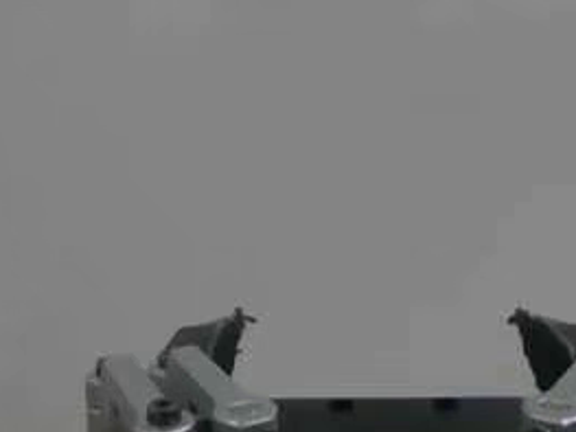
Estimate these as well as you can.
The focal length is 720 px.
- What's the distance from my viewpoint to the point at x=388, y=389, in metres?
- about 0.644 m
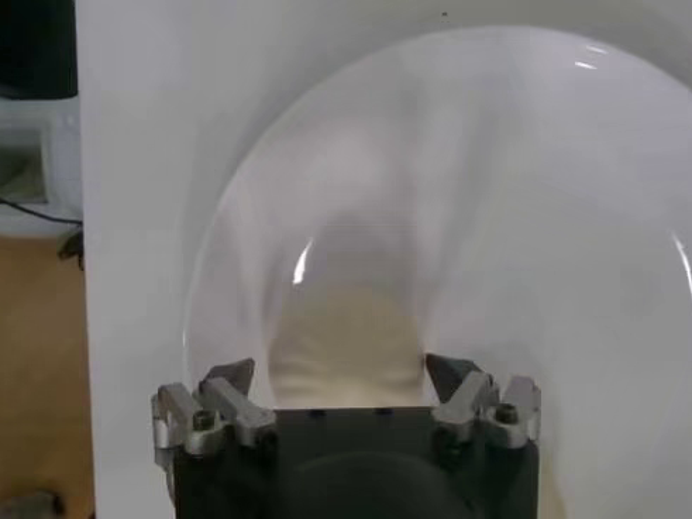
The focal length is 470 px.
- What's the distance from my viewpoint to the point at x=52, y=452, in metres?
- about 1.008 m
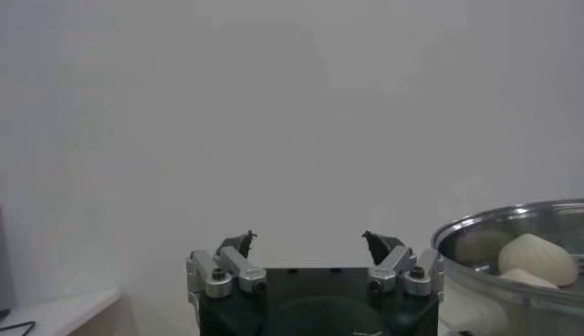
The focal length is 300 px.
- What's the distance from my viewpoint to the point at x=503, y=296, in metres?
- about 0.235 m
